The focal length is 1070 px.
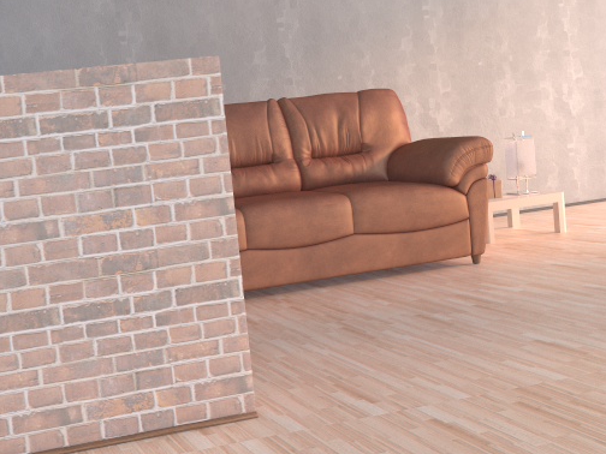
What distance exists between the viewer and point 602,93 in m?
7.91

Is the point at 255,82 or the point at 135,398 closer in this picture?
the point at 135,398

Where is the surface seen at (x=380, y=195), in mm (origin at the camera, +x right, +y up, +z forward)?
(380, 157, 5367)

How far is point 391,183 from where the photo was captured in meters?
5.65

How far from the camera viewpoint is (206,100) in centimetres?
301

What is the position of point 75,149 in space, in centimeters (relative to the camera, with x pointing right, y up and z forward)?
(-62, 21, 287)

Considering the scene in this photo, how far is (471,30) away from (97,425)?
17.1 feet

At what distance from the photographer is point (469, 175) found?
18.2ft

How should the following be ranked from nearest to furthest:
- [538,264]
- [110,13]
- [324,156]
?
[538,264]
[324,156]
[110,13]

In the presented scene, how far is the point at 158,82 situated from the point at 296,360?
128cm

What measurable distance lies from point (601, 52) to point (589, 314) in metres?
4.17

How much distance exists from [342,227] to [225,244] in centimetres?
226

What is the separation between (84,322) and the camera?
2.91 m

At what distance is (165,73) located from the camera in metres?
2.96

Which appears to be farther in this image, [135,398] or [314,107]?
[314,107]

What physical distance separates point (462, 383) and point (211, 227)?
3.04 ft

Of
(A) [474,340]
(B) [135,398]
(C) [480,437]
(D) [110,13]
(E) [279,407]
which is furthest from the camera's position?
(D) [110,13]

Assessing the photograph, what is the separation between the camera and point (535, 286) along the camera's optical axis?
4832 mm

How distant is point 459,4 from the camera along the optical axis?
24.4 feet

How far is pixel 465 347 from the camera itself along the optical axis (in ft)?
12.4

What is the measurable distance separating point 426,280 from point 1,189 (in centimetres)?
284

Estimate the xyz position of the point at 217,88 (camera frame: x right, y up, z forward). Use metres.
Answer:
(-0.24, 0.39, 3.02)

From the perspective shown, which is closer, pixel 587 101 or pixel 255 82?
pixel 255 82
